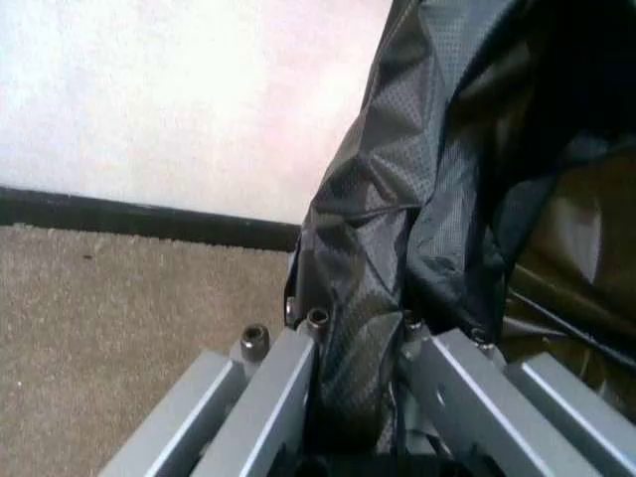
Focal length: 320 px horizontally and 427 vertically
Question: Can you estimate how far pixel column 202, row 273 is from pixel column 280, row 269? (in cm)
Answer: 12.8 centimeters

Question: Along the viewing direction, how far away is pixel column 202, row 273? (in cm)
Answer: 48.8 centimeters

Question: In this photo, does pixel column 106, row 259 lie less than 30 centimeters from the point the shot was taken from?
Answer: no

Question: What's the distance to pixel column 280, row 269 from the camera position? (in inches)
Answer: 21.6 inches

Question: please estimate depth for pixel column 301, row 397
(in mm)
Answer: 81 millimeters

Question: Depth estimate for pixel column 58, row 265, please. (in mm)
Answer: 406 millimeters

